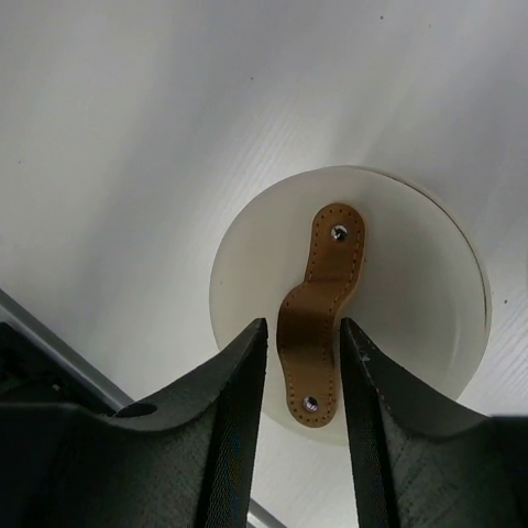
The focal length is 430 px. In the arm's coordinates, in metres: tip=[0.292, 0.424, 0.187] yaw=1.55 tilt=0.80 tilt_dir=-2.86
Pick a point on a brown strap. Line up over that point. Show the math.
Brown strap: pixel (314, 303)
Going straight down, the gripper lands at: (301, 326)
Gap right in the picture ≈ 0.007 m
Gap up in the picture ≈ 0.010 m
Picture right, in the arm's axes = (cos(yaw), sin(yaw)) = (cos(1.55), sin(1.55)) = (0.021, 1.000)
Picture up, in the arm's axes = (-sin(yaw), cos(yaw)) = (-1.000, 0.021)
Move = gap right × picture right + gap up × picture up = 0.007 × (0.021, 1.000) + 0.010 × (-1.000, 0.021) = (-0.010, 0.007) m
New position = tip + move = (0.292, 0.424) + (-0.010, 0.007) = (0.282, 0.431) m
Distance to move = √((-0.010)² + 0.007²) = 0.012 m
Lined up before the move (within 0.02 m)? 0.012 < 0.02, so yes
